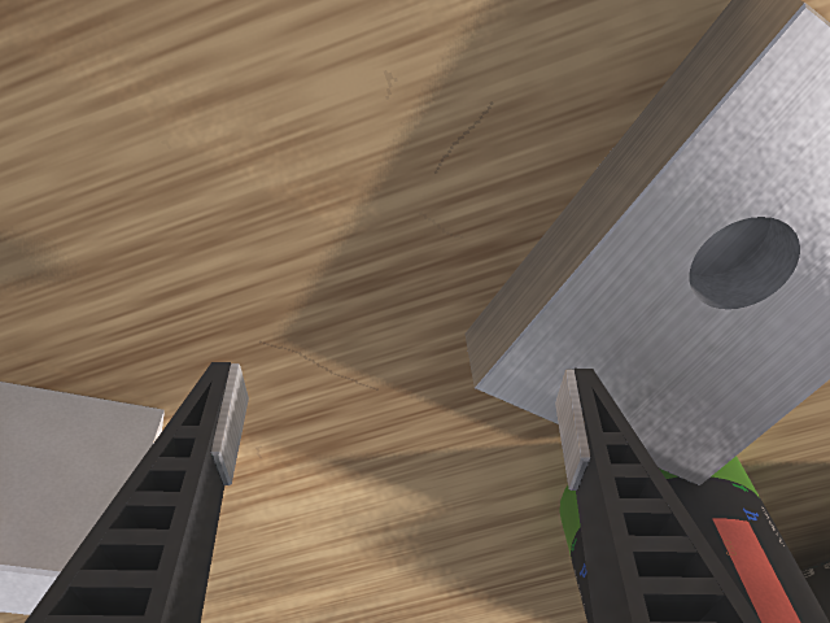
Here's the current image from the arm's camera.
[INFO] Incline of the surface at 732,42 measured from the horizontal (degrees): 90
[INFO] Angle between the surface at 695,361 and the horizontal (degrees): 0
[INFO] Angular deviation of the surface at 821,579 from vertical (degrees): 35
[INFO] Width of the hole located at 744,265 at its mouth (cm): 2.1
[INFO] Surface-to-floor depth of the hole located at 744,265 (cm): 1.3
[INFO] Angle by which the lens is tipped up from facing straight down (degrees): 36
